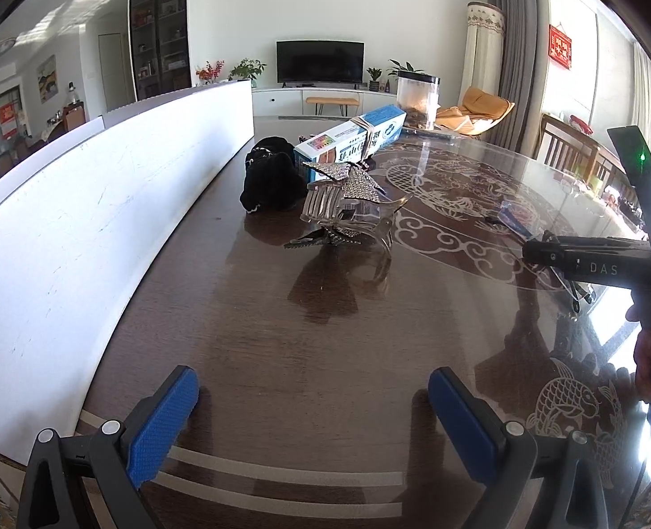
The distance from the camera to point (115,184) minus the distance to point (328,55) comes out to -2.089 m.
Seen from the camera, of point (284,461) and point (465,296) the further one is point (465,296).
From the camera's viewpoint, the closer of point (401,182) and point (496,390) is point (496,390).
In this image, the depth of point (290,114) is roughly 2.512 m.
